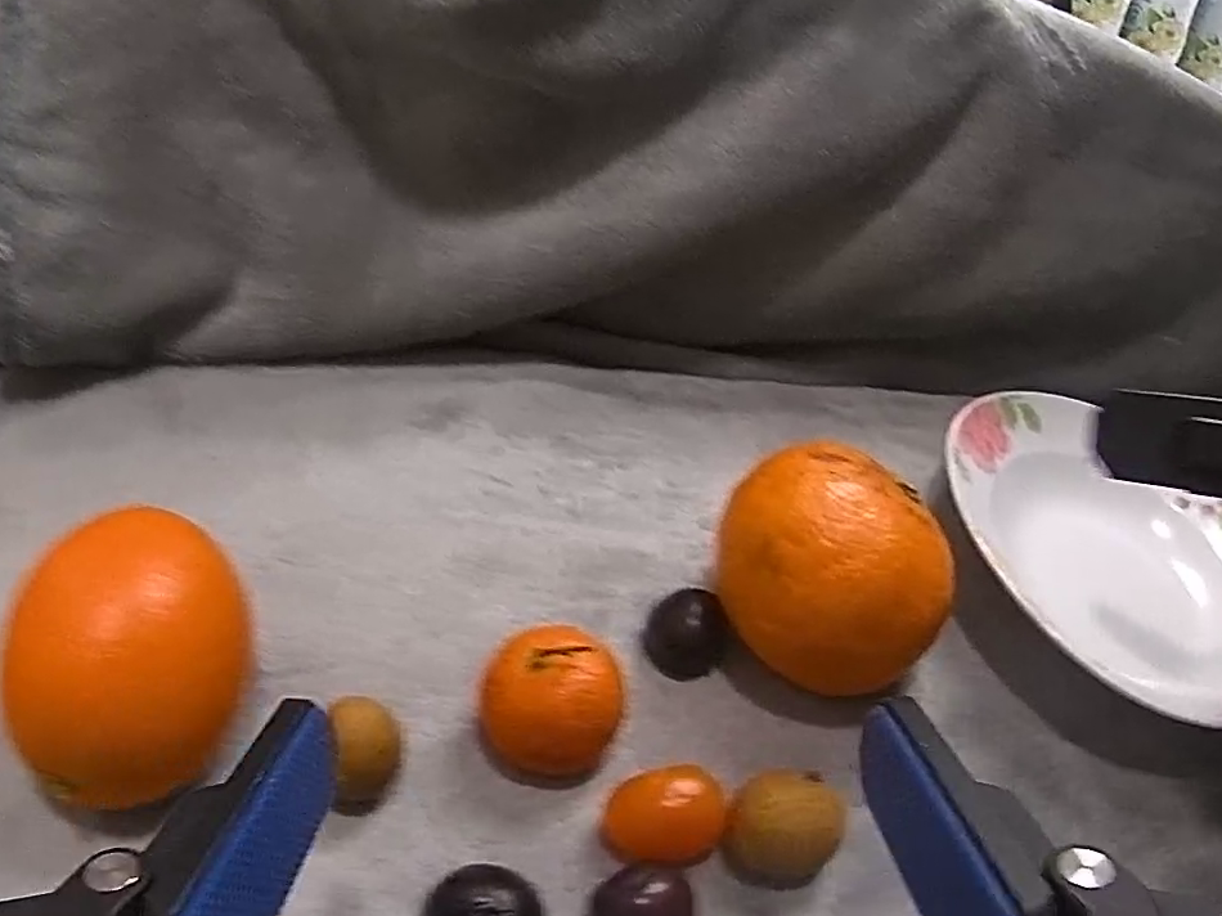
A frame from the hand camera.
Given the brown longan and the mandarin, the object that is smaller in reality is the brown longan.
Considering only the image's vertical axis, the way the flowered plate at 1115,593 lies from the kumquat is up.
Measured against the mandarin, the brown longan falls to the right in the image.
